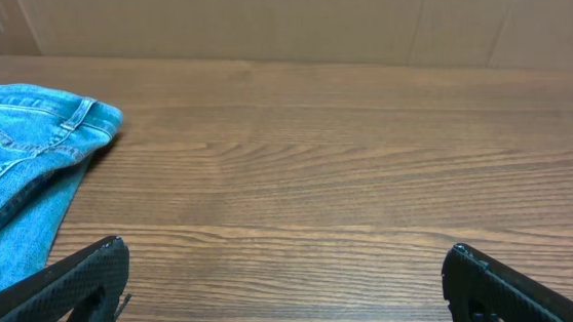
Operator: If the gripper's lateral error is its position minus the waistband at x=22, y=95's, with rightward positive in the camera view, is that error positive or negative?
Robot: positive
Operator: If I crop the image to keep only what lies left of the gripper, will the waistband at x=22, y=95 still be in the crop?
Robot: yes
